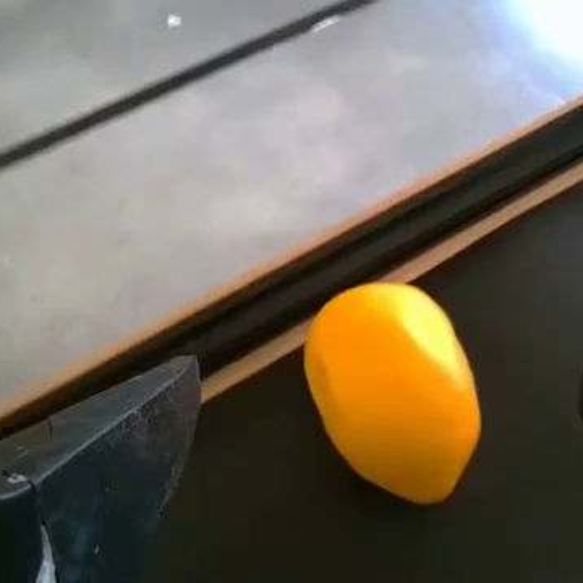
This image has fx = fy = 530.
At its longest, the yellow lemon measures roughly 3.0 inches.
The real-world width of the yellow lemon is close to 2.0 inches.
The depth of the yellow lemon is 6.5 inches.
